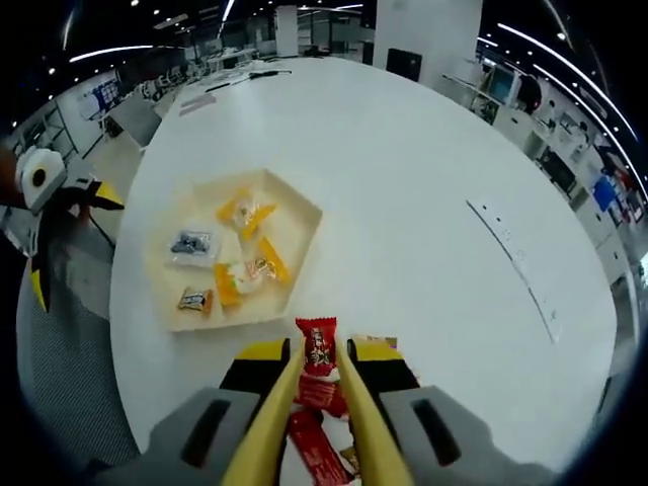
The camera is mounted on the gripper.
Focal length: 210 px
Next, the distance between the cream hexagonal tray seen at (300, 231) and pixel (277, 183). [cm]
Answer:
7.1 cm
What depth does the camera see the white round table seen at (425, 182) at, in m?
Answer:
0.308 m
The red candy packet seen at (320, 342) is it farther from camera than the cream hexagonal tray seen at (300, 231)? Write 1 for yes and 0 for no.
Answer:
0
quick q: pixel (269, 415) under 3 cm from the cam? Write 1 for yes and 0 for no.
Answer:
0
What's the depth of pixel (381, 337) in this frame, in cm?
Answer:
18.5 cm
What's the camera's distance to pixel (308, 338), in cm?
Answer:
12.1 cm
